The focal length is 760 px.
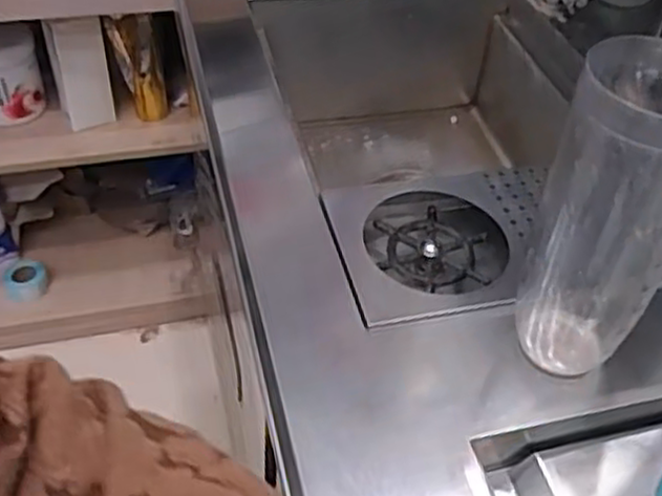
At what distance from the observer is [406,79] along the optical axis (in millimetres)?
1009

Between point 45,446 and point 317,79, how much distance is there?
752mm

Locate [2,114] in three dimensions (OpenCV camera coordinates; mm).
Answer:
(-530, -217, 1245)

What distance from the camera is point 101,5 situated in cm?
101.4

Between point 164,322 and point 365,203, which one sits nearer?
point 365,203

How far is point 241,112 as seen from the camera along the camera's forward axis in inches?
50.04

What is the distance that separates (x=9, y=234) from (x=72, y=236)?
0.117m

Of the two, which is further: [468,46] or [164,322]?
[164,322]

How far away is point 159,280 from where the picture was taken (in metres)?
1.539

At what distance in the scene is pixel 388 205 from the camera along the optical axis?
67.2cm

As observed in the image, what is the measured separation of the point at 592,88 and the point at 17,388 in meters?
0.302

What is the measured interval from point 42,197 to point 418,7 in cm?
91.0

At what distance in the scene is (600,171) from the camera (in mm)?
406

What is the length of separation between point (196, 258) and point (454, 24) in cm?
77.5

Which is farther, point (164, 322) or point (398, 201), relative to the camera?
point (164, 322)

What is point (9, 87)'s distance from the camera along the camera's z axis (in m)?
1.193

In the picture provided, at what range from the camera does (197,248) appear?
153.6 cm

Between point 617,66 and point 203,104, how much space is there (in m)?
0.885

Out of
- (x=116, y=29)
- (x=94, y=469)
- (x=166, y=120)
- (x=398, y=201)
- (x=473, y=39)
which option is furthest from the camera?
(x=166, y=120)

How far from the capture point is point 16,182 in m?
1.417

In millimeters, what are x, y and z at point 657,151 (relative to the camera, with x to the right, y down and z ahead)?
(164, -49, 375)

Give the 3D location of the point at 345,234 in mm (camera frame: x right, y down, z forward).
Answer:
(12, -11, 617)

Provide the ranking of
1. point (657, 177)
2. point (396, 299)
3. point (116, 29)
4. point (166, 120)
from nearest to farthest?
1. point (657, 177)
2. point (396, 299)
3. point (116, 29)
4. point (166, 120)
